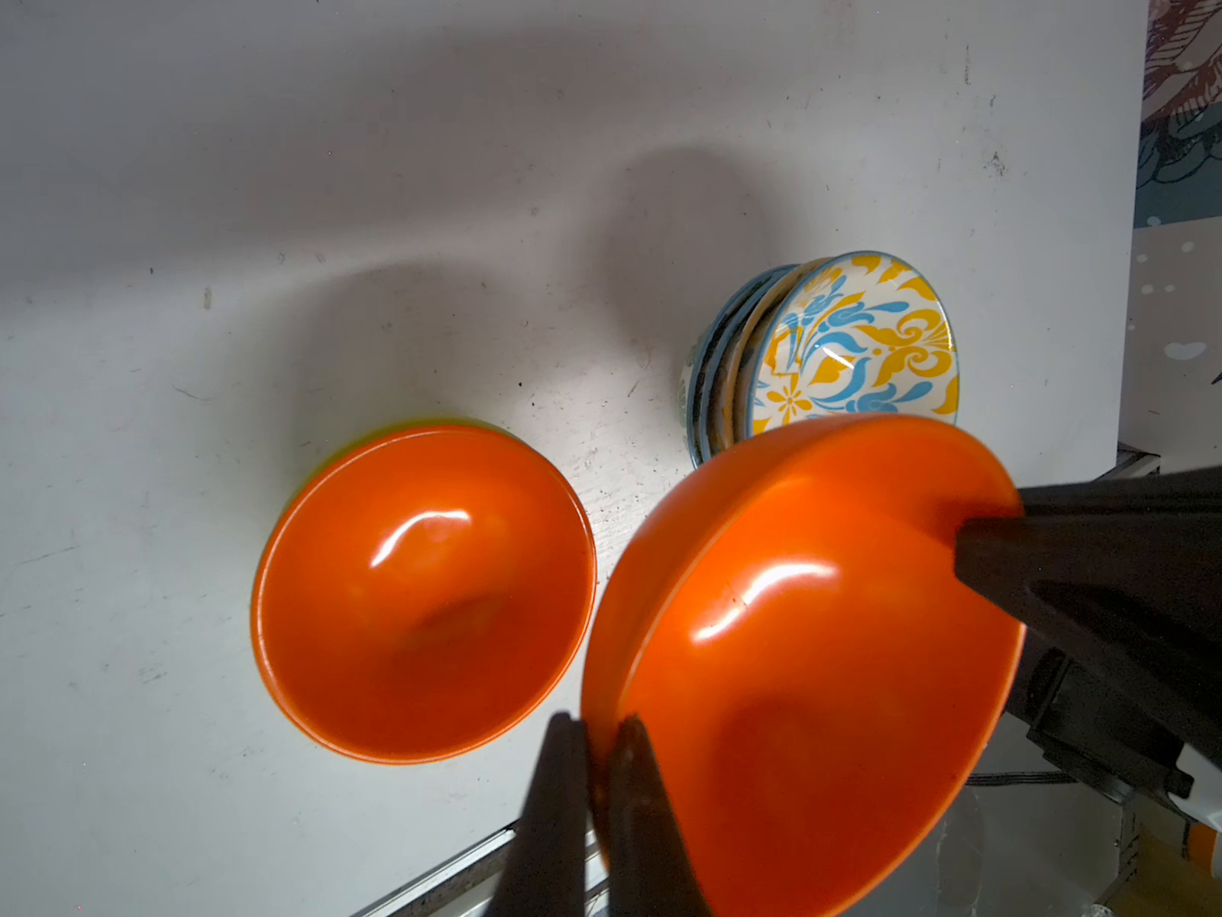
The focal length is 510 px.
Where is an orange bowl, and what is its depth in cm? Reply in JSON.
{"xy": [424, 584], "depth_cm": 22.3}
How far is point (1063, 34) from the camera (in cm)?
36.6
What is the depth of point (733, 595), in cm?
13.6
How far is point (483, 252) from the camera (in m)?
0.235
